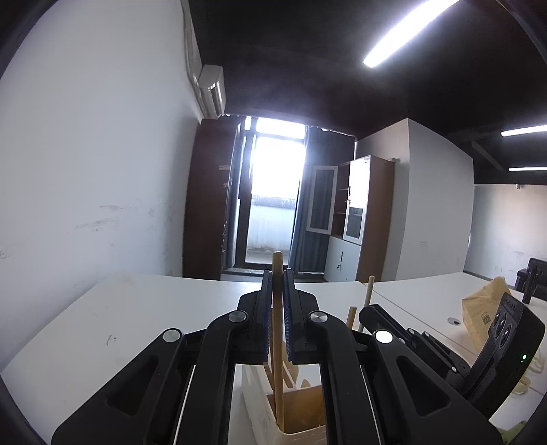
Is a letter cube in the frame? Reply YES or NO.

NO

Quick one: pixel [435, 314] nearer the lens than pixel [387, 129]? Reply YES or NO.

YES

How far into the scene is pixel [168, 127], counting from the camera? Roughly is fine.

Roughly 4 ft

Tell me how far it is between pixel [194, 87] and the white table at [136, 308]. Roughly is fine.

Roughly 6 ft

